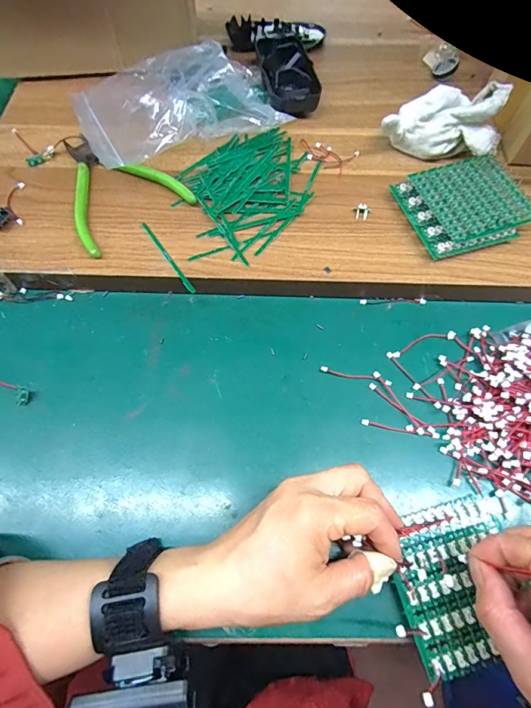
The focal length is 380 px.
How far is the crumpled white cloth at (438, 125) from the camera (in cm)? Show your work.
Endpoints: (382, 119), (498, 114)
Actual size ≈ 10.9 cm
Apparent size = √((498 - 382)² + (119 - 114)²) = 116 px
Distance from the camera = focal length × actual size / apparent size = 380 × 10.9 / 116 = 35.7 cm
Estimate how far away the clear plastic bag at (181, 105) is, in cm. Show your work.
Endpoints: (80, 126), (261, 78)
Actual size ≈ 18.4 cm
Apparent size = √((261 - 80)² + (126 - 78)²) = 187 px
Distance from the camera = focal length × actual size / apparent size = 380 × 18.4 / 187 = 37.4 cm
